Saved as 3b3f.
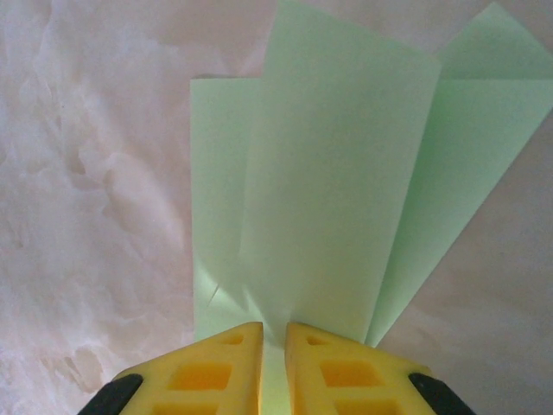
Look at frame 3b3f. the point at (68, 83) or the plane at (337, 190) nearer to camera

The nearer one is the plane at (337, 190).

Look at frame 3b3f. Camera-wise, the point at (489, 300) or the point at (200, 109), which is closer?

The point at (489, 300) is closer to the camera.

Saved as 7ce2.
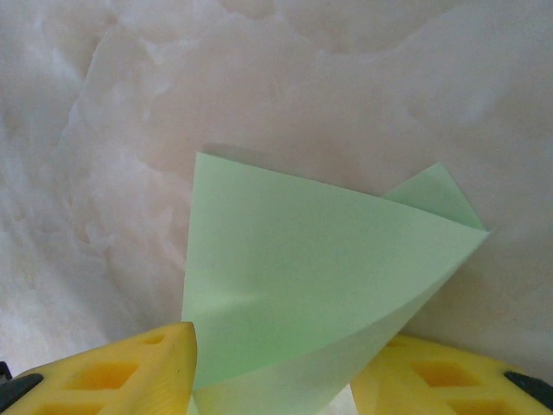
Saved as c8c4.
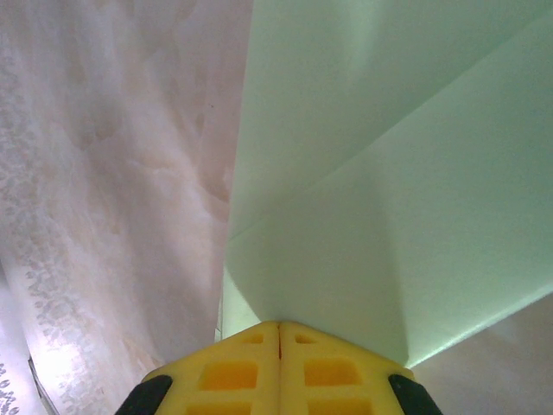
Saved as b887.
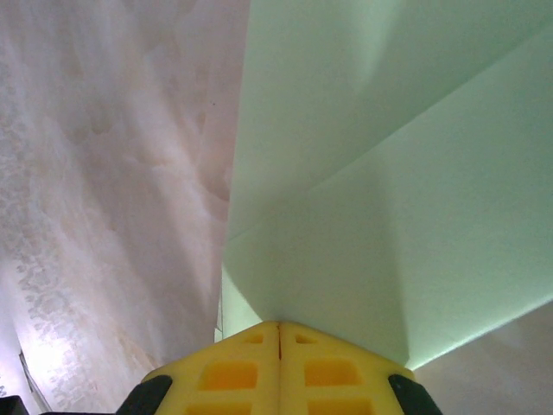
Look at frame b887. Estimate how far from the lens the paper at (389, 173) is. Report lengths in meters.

Roughly 0.061m from the viewpoint.

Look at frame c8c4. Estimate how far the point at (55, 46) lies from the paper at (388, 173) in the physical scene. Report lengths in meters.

Around 0.165m.

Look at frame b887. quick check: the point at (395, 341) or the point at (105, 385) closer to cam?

It looks like the point at (395, 341) is nearer.

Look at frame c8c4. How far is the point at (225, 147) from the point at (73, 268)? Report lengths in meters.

Roughly 0.197m in a straight line.

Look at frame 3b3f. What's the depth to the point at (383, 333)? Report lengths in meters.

I'd estimate 0.077m.

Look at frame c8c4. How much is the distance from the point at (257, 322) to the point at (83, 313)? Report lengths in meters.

Estimated: 0.205m.

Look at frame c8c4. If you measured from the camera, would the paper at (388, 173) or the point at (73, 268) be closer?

The paper at (388, 173), by the look of it.

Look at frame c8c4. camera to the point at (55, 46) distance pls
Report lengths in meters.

Depth: 0.152m.

